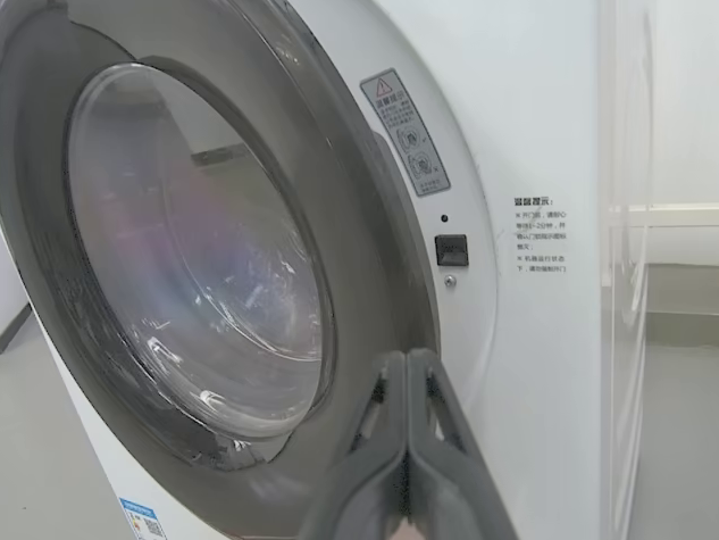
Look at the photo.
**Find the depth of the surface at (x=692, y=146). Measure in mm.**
1178

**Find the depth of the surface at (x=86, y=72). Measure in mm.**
434

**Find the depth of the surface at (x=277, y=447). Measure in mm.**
467

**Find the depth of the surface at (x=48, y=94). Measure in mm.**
454

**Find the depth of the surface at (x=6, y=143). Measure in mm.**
484

